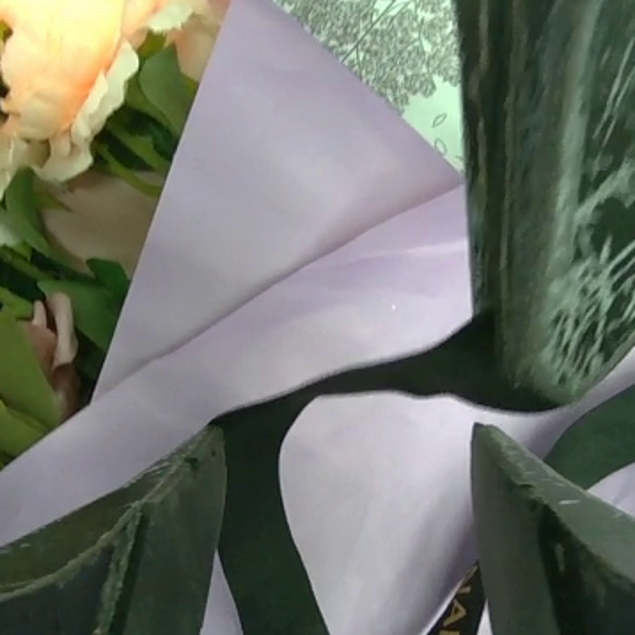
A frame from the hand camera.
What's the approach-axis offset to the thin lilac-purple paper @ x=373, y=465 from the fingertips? Around 3.2 cm.
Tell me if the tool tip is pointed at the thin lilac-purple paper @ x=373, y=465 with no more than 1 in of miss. No.
